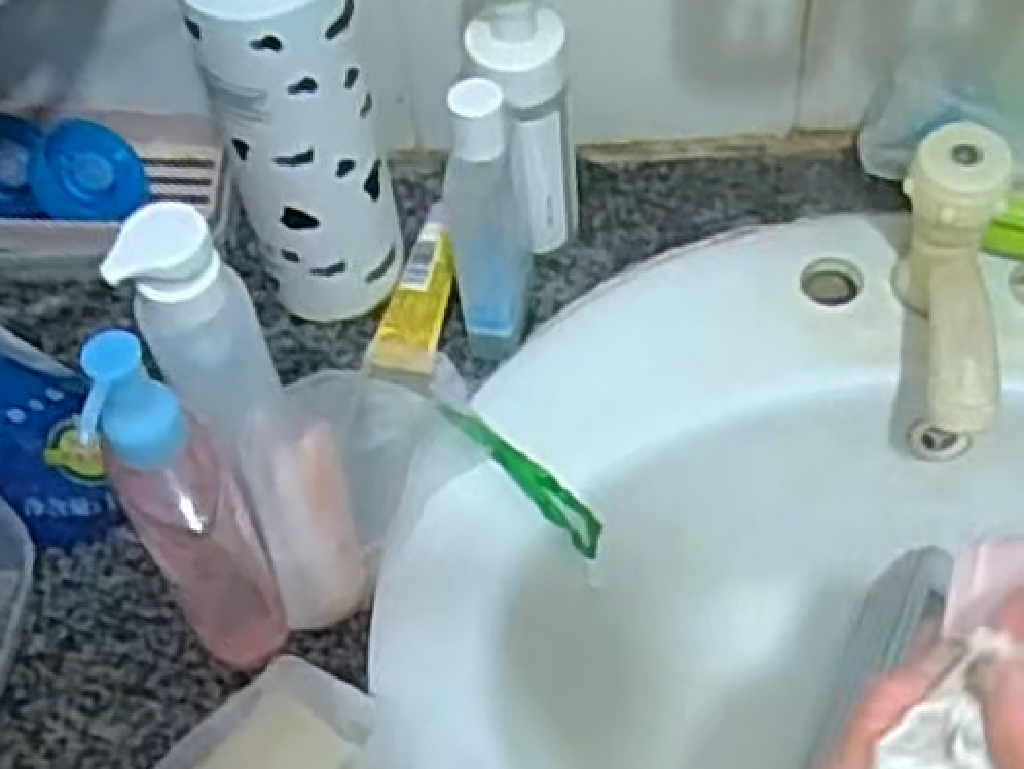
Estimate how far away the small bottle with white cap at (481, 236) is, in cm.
65.7
